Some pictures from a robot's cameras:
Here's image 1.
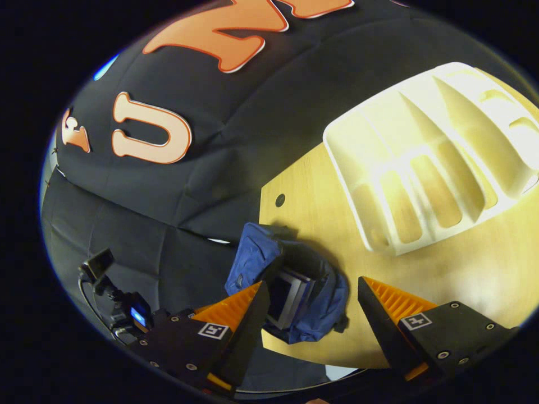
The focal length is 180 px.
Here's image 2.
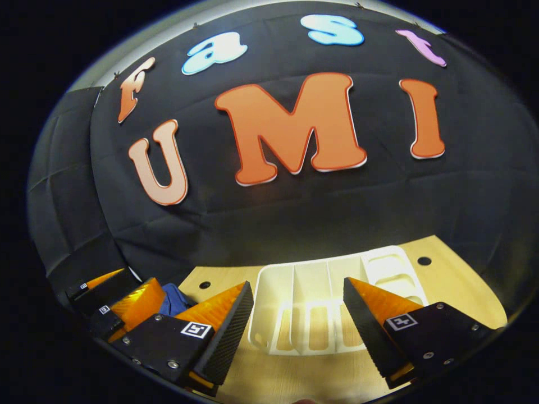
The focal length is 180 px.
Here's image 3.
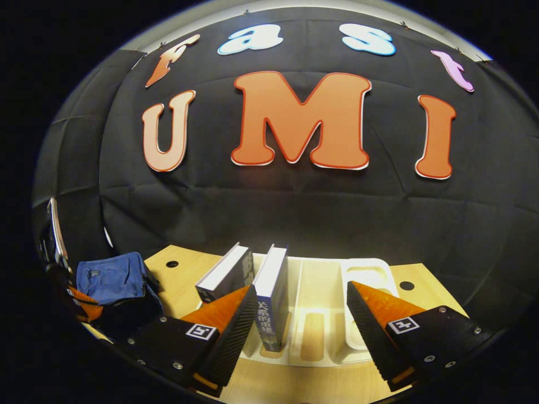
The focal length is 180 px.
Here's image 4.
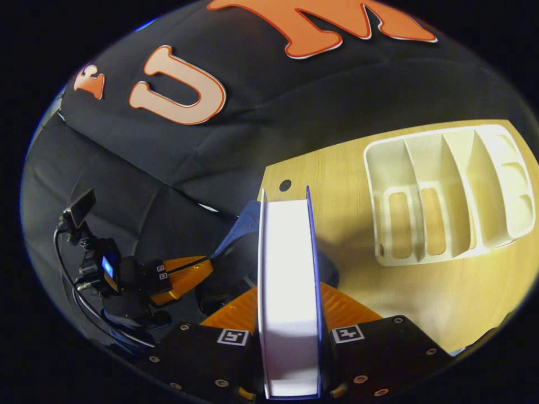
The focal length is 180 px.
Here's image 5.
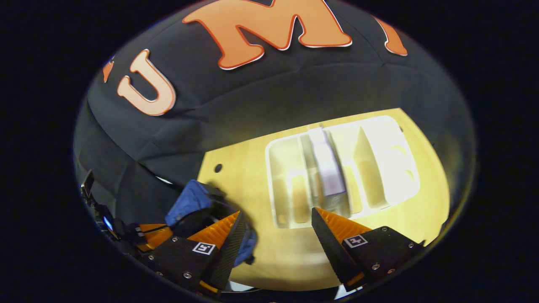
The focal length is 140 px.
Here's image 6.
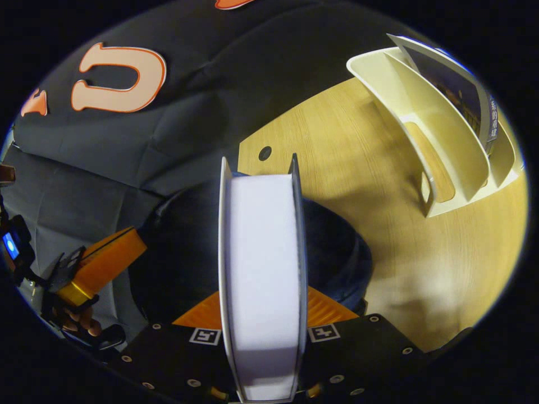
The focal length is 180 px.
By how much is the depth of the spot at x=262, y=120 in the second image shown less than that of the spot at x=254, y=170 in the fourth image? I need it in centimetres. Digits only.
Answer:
41.6
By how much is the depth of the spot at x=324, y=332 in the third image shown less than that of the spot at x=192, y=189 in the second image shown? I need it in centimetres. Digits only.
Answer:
20.8
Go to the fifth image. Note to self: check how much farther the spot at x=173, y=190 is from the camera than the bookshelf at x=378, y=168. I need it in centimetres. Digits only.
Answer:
37.2
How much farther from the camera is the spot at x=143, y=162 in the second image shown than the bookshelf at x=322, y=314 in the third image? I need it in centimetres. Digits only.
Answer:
14.4
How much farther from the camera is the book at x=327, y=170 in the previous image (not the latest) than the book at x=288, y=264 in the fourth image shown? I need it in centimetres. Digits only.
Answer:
7.3
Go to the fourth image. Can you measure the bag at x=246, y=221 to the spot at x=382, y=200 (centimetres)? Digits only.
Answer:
38.2
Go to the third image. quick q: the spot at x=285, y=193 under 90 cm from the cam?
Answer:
yes
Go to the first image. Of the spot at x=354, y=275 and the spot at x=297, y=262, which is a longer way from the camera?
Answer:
spot at x=297, y=262
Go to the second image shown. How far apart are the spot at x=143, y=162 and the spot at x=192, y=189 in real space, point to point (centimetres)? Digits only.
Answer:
23.4
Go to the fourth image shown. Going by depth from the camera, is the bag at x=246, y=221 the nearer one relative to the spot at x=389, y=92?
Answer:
no
